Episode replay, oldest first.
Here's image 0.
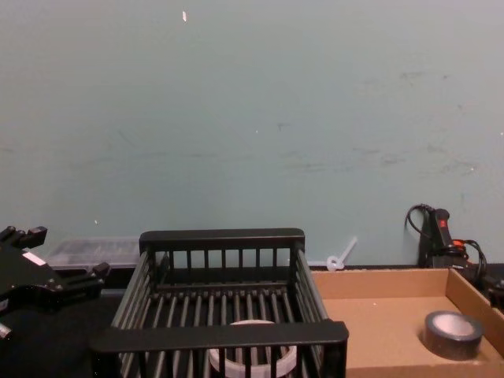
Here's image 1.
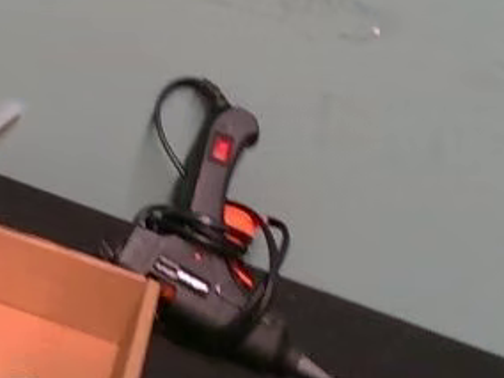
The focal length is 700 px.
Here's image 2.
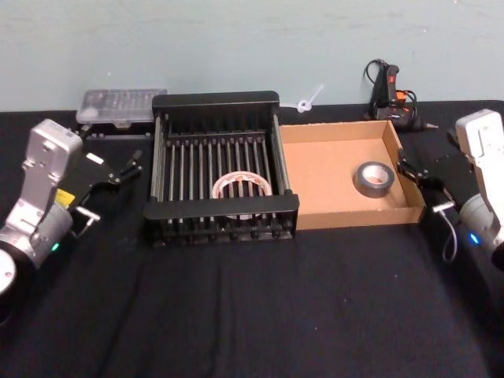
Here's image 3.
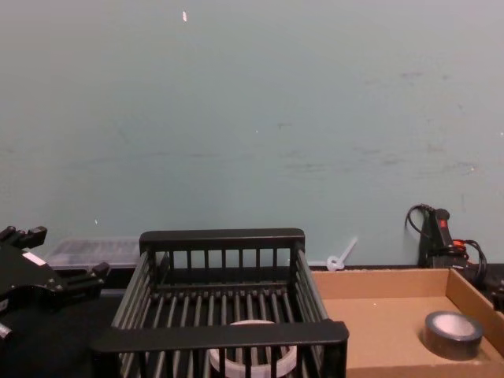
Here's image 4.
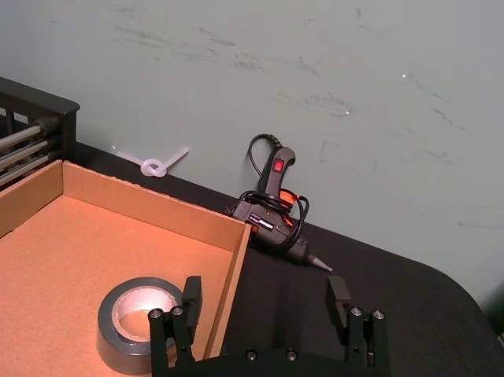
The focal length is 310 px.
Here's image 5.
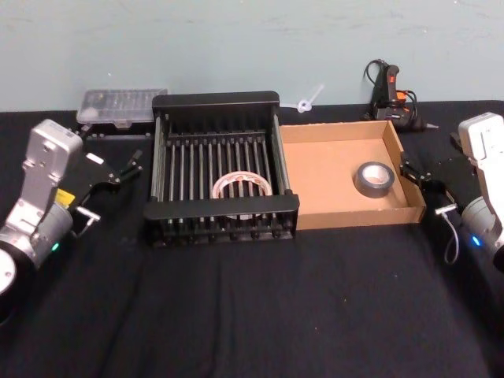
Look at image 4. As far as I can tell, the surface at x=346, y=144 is 0.34 meters from the camera.
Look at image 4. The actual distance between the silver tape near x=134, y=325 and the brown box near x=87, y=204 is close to 0.15 meters.
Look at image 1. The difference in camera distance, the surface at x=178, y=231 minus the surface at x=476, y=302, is -0.08 meters.
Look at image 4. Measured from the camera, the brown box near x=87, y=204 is 0.32 meters away.
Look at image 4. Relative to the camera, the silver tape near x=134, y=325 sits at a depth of 0.23 meters.
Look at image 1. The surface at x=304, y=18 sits 0.34 meters from the camera.
